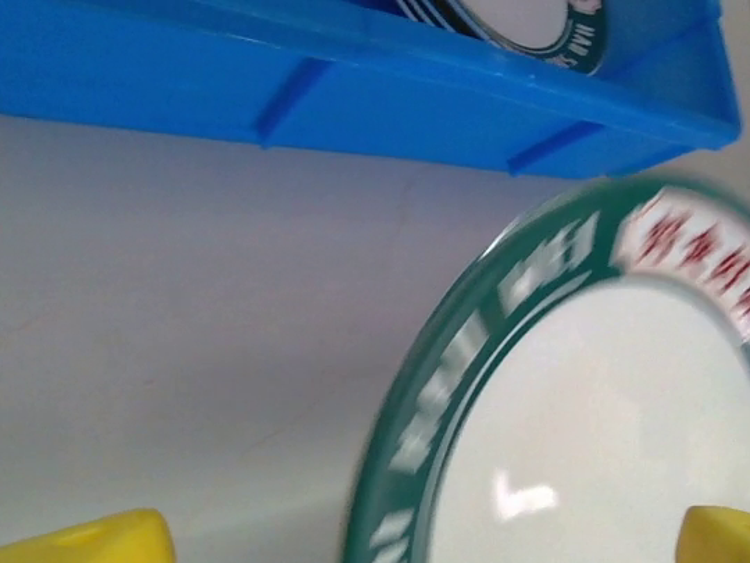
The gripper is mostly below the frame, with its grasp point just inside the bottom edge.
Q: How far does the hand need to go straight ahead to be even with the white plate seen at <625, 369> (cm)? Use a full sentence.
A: In the pointing direction, the distance still to close between the jaws and the white plate seen at <625, 369> is 6.0 cm.
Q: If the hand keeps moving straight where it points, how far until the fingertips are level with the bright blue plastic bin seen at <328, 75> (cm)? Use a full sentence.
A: Moving straight along its axis, the tool tip reaches the level of the bright blue plastic bin seen at <328, 75> after 12.4 cm.
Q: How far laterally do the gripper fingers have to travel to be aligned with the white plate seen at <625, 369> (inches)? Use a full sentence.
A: The off-center distance of the white plate seen at <625, 369> from the gripper centerline is 2.2 in right.
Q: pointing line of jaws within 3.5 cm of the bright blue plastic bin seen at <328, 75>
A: no
